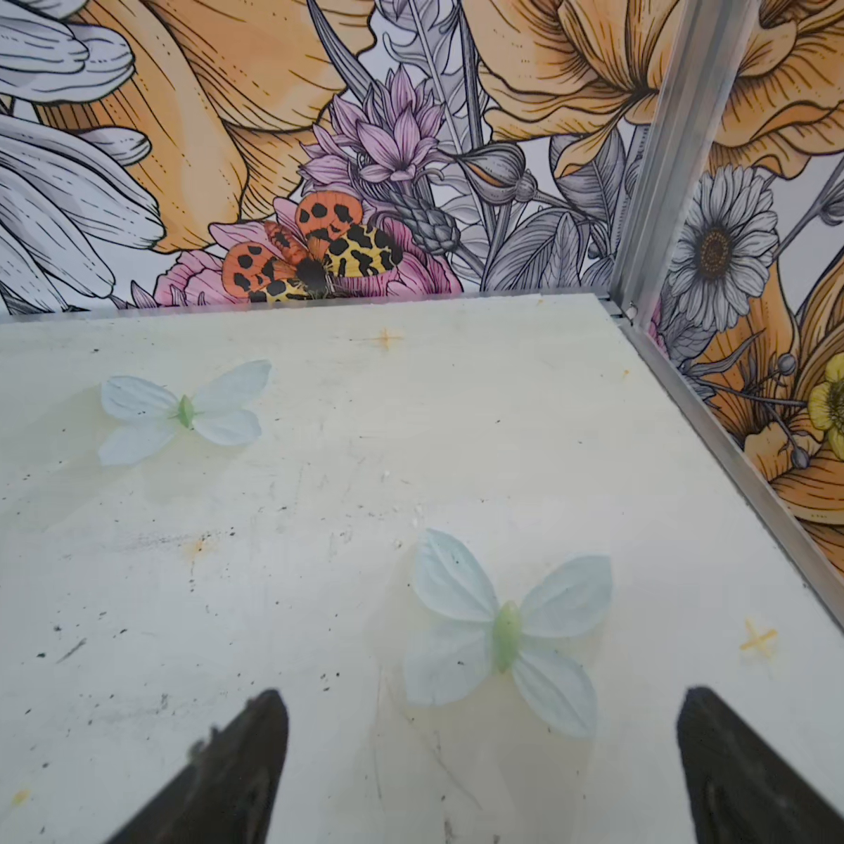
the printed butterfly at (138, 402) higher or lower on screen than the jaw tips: higher
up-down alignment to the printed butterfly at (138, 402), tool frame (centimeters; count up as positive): -2.9
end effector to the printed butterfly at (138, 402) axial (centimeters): 22.3
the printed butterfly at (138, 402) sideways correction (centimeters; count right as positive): -22.0
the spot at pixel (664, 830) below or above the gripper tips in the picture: below
